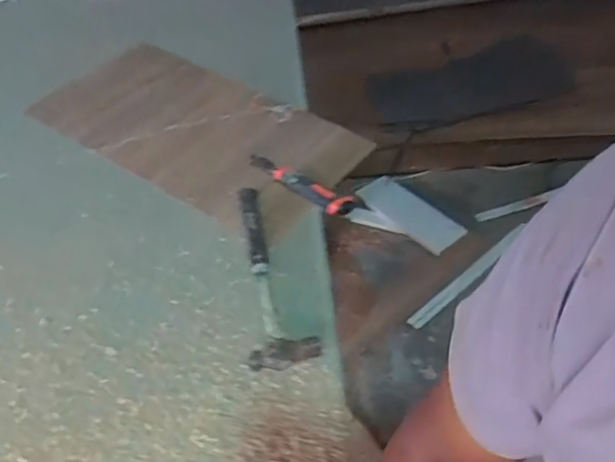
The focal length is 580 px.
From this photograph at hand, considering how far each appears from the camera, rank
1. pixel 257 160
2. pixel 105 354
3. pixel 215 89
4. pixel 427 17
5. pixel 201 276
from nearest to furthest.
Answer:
pixel 105 354 → pixel 201 276 → pixel 257 160 → pixel 215 89 → pixel 427 17

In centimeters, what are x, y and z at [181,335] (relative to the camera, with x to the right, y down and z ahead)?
(-16.3, 13.5, 75.0)

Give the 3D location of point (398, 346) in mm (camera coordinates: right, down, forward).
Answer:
(265, 337, 1675)

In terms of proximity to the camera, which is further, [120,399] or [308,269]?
[308,269]

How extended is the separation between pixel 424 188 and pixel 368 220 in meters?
0.400

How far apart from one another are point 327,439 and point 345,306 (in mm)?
1090

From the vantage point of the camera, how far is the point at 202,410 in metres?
0.673

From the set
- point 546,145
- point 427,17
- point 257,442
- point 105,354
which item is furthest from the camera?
point 427,17

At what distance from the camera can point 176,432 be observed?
655 millimetres

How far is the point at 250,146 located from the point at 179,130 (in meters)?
0.134

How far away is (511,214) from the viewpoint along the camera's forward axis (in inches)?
80.83

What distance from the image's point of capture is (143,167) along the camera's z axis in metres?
0.970

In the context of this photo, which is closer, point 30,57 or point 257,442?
point 257,442

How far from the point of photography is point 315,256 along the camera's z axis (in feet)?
2.789

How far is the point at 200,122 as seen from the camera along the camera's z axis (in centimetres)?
104.3

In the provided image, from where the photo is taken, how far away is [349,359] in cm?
163.8

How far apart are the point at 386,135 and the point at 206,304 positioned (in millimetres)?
1440

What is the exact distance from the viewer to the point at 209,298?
785mm

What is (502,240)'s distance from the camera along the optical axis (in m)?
2.019

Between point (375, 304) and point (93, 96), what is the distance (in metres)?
1.004

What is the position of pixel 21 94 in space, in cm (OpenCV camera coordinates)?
(-77.3, -36.9, 157.2)

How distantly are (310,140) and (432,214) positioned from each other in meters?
1.103

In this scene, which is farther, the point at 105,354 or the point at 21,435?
the point at 105,354
